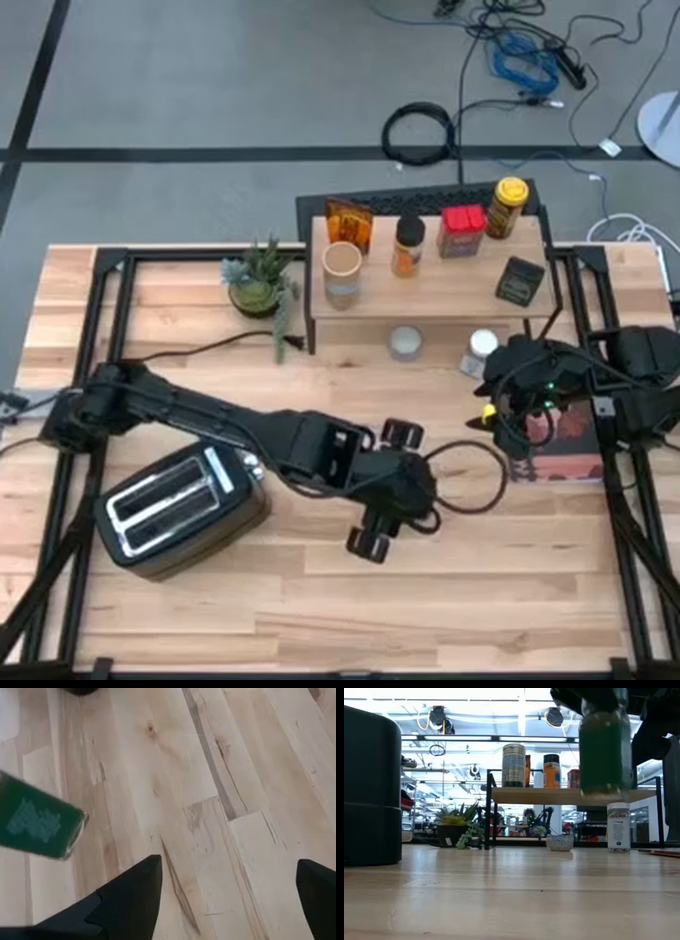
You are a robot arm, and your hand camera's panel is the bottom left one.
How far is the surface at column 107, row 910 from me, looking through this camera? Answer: Approximately 7 cm.
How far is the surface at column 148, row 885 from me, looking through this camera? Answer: Approximately 9 cm.
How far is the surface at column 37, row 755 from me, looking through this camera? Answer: Approximately 39 cm.
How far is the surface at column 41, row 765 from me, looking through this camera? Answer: Approximately 38 cm.
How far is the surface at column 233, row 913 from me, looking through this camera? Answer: Approximately 25 cm.
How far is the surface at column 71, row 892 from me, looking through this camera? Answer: Approximately 31 cm.
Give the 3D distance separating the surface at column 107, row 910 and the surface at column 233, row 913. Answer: I get 21 cm.
